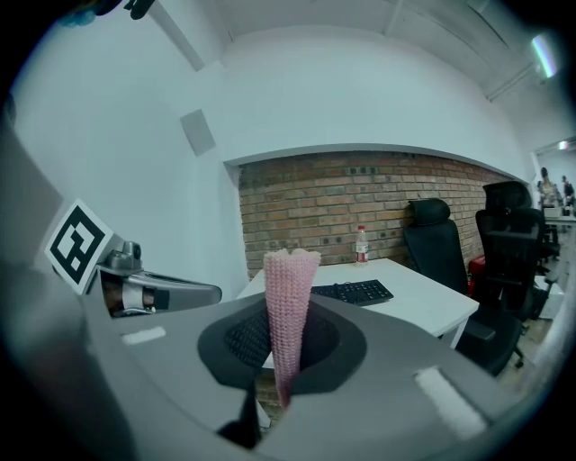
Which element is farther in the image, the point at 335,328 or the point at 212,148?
the point at 212,148

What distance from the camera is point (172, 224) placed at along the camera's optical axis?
0.480 metres

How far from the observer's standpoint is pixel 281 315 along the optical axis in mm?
76

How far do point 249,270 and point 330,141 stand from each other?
0.903 meters

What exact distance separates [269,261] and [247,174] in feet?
2.906

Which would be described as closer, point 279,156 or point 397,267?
point 397,267

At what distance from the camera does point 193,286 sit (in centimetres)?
12.3

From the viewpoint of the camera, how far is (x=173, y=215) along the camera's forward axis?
490 millimetres

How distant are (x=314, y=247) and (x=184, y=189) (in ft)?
2.535

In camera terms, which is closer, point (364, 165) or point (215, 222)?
point (215, 222)

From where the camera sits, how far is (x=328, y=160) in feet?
2.561

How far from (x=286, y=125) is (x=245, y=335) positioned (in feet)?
2.782

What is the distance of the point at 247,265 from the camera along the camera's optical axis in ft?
2.822

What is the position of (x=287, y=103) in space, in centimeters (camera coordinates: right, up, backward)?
(-0.7, 71.7, -63.6)

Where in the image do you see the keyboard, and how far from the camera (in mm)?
(355, 291), 418 mm

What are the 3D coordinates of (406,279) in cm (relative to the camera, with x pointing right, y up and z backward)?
(49.6, -22.2, -45.0)

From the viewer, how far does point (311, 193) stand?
31.48 inches

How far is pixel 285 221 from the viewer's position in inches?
32.34
